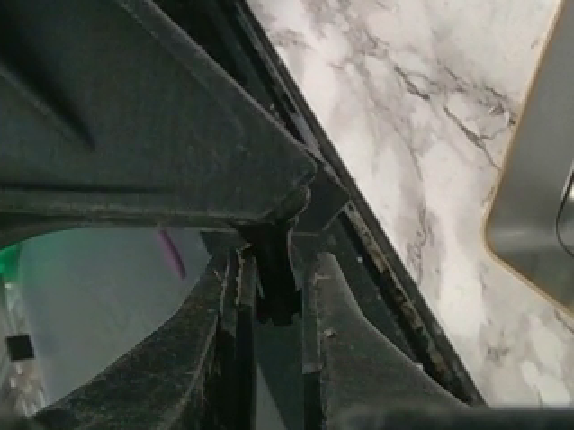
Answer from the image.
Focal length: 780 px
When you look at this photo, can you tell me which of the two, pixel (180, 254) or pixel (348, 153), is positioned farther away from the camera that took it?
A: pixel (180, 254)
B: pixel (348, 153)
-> A: pixel (180, 254)
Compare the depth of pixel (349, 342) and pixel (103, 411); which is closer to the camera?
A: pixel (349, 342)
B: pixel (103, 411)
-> B: pixel (103, 411)
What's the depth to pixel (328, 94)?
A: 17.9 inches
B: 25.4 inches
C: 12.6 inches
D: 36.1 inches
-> A: 17.9 inches
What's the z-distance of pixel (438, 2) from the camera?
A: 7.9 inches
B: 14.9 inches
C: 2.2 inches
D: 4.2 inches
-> B: 14.9 inches
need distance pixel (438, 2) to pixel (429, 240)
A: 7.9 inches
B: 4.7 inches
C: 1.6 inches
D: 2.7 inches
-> B: 4.7 inches
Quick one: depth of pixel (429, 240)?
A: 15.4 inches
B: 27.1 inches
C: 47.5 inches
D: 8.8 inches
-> A: 15.4 inches
